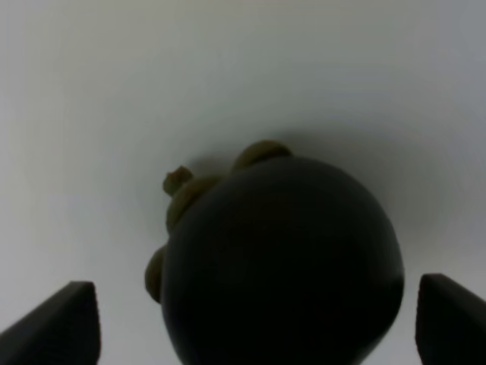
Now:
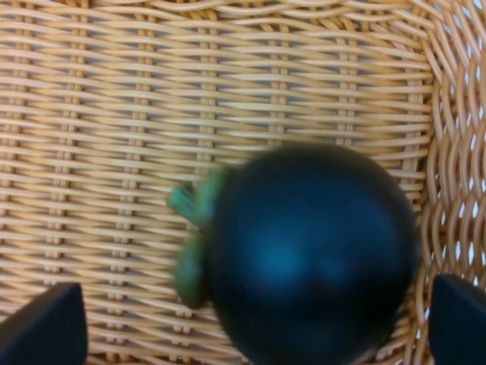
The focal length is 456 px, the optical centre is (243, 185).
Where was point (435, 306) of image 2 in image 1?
on the gripper
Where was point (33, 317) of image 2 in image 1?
on the gripper
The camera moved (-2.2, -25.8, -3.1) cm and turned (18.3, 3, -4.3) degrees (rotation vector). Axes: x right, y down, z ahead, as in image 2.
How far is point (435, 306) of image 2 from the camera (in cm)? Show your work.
Match in image 1: it moves with the camera, so can't triangulate
Estimated depth ~ 11.6 cm
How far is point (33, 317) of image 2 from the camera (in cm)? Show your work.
Match in image 1: it moves with the camera, so can't triangulate
Estimated depth ~ 9.7 cm
